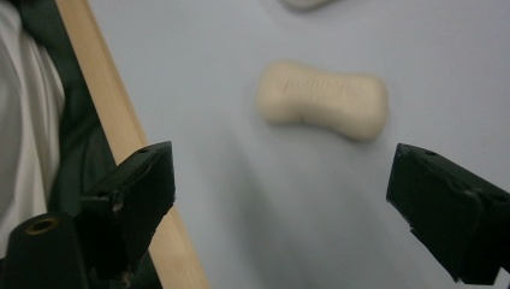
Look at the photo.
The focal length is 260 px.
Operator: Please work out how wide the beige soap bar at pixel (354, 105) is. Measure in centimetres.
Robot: 3.8 centimetres
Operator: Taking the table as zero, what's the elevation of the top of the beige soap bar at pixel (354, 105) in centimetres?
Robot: 3.1 centimetres
